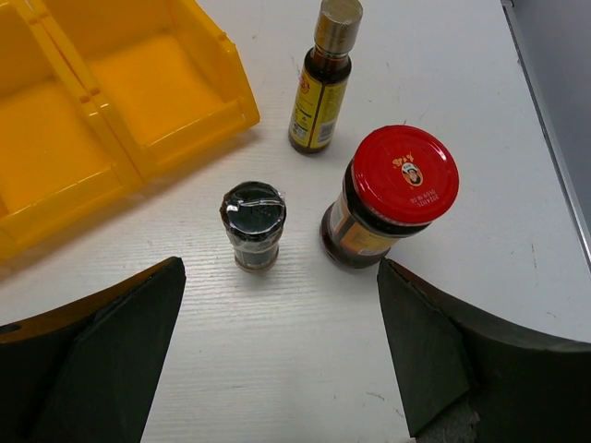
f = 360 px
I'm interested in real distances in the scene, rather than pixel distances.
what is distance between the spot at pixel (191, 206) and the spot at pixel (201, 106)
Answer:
0.109m.
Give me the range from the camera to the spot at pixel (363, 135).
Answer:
0.380m.
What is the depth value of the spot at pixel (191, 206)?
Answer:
0.335m.
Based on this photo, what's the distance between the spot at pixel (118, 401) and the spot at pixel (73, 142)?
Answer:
0.319m.
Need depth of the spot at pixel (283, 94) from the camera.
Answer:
0.385m.
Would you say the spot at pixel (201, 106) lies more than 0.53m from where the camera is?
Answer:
No.
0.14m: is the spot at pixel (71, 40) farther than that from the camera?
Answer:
Yes.
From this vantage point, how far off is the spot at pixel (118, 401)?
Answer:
0.097m.
